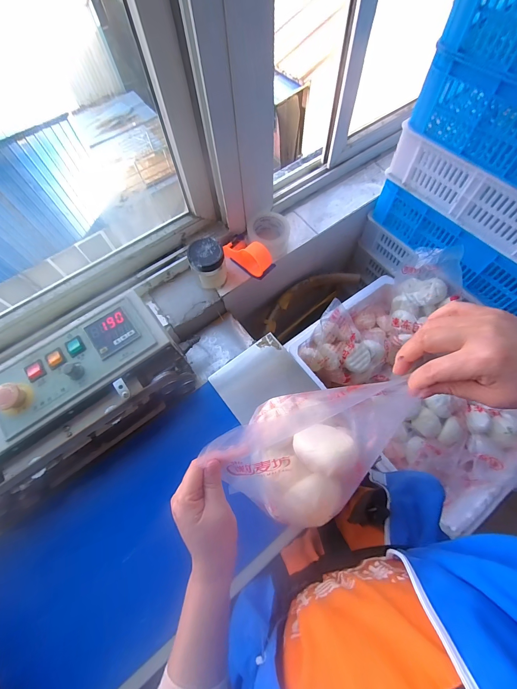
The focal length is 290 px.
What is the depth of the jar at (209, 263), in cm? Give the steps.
Opposite edges: (208, 236), (208, 289)
Actual size ≈ 12.9 cm
Size in the image = 289 − 236 = 53 px
Distance = focal length × actual size ÷ size in the image = 290 × 12.9 ÷ 53 = 70.6 cm
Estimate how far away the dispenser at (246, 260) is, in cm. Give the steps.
Opposite edges: (228, 243), (267, 273)
Actual size ≈ 12.5 cm
Size in the image = √((267 − 228)² + (273 − 243)²) = 49 px
Distance = focal length × actual size ÷ size in the image = 290 × 12.5 ÷ 49 = 74.0 cm
